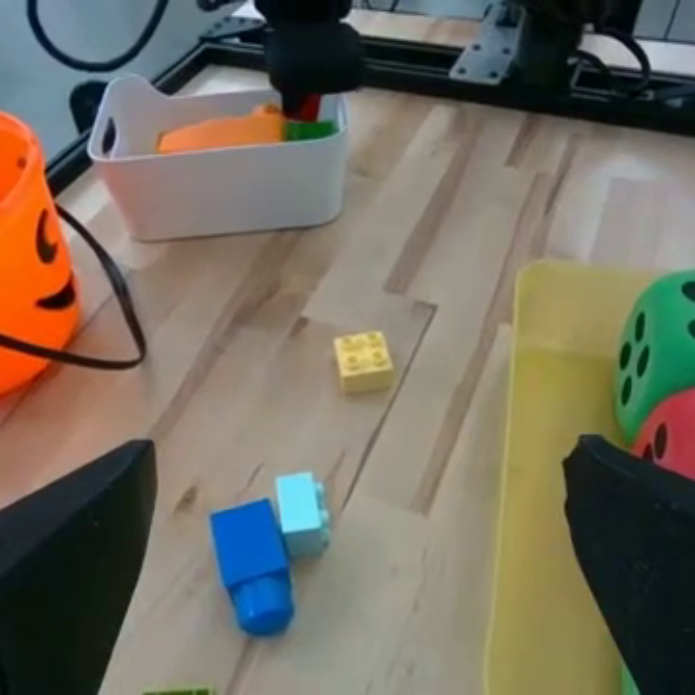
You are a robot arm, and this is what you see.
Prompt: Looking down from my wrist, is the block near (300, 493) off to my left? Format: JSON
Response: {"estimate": true}

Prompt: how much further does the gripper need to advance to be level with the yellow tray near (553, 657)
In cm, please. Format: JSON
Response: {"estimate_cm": 12.7}

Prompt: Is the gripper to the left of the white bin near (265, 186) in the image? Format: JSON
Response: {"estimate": false}

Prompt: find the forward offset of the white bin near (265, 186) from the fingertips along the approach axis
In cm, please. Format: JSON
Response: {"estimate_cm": 39.3}

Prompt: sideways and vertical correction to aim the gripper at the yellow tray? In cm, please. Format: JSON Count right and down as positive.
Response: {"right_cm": 10.7, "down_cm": 17.6}

